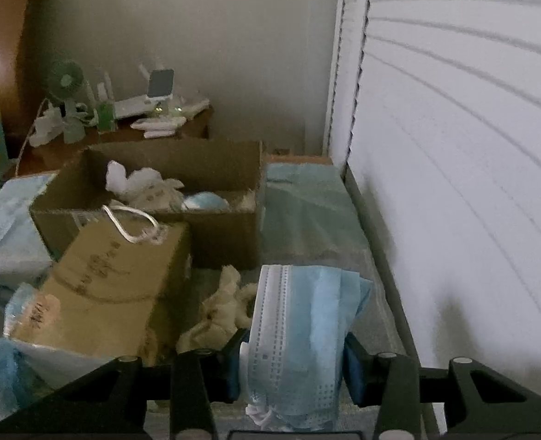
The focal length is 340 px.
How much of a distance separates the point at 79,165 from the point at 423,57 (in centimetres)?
37.1

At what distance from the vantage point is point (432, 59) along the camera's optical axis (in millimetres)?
223

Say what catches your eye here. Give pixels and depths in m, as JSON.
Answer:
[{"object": "blue face mask", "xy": [303, 335], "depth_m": 0.121}]

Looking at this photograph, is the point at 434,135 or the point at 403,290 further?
the point at 403,290

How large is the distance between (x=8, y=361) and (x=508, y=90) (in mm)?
329

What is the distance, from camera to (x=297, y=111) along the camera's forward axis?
38.22 inches

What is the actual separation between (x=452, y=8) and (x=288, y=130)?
83.4 centimetres

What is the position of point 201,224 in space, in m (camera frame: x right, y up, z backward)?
(-0.054, -0.003, -0.270)

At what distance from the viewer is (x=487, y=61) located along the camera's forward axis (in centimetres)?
15.2

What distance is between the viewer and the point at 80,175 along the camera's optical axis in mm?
361

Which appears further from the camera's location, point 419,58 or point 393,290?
point 393,290

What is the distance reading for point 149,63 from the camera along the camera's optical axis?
878 mm

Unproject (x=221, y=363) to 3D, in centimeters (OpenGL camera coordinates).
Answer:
(-1.5, -4.2, -9.5)

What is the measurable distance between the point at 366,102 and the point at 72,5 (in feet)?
3.06

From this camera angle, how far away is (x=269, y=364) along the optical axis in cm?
11.6

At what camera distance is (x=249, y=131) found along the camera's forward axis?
100.8 centimetres

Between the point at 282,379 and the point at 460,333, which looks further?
the point at 460,333

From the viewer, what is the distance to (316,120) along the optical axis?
0.96m
